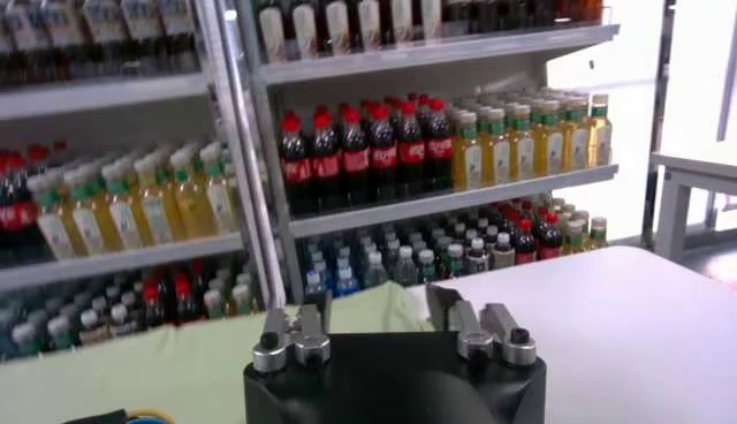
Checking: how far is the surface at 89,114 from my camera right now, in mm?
About 1062mm
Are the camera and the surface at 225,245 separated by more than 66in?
No
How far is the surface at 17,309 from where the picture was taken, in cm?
About 96.6cm
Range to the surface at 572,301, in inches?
About 14.4in
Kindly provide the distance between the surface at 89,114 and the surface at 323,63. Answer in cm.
About 72.6cm
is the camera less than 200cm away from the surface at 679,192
Yes
